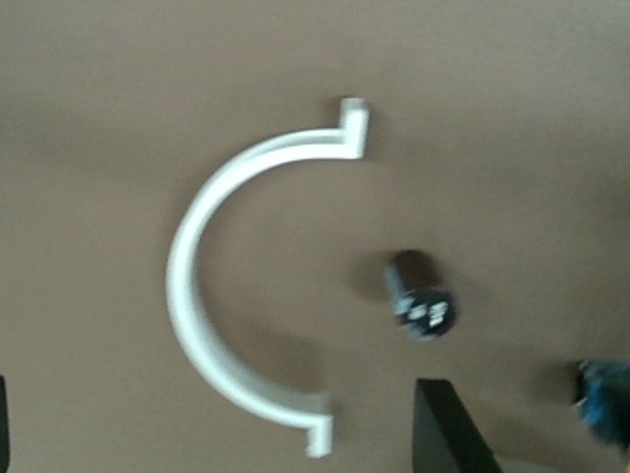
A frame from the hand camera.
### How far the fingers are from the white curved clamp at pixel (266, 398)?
About 0.231 meters

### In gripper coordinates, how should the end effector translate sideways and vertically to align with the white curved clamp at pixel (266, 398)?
Right 0.017 meters and down 0.091 meters

